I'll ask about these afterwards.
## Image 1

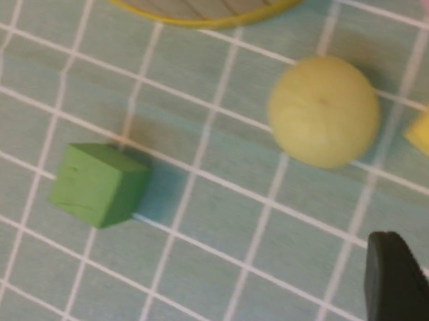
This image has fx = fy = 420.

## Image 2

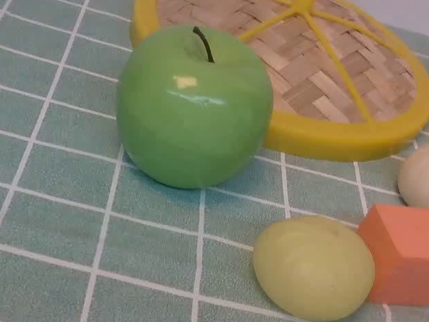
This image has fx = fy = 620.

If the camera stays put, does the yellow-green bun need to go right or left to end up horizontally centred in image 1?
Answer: left
